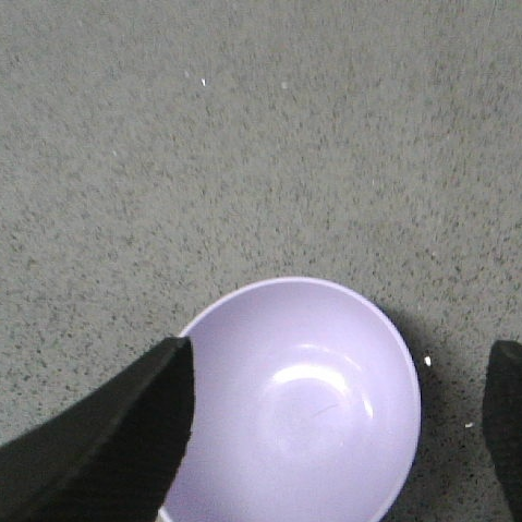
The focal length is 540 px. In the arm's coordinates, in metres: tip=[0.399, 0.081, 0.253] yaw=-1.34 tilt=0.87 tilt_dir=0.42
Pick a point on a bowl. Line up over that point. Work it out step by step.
Bowl: pixel (300, 436)
Where the gripper would land: (399, 450)
Offset right in the picture: about -0.057 m
Offset up in the picture: about 0.011 m
Picture right, in the arm's axes = (cos(yaw), sin(yaw)) = (cos(-1.34), sin(-1.34)) = (0.229, -0.973)
Picture up, in the arm's axes = (-sin(yaw), cos(yaw)) = (0.973, 0.229)
Move = offset right * picture right + offset up * picture up = -0.057 * (0.229, -0.973) + 0.011 * (0.973, 0.229) = (-0.002, 0.058) m
Goal = tip + move = (0.399, 0.081) + (-0.002, 0.058) = (0.397, 0.139) m
Distance to move = sqrt((-0.002)^2 + 0.058^2) = 0.058 m
Lined up to begin with (within 0.02 m)? 0.058 >= 0.02, so no
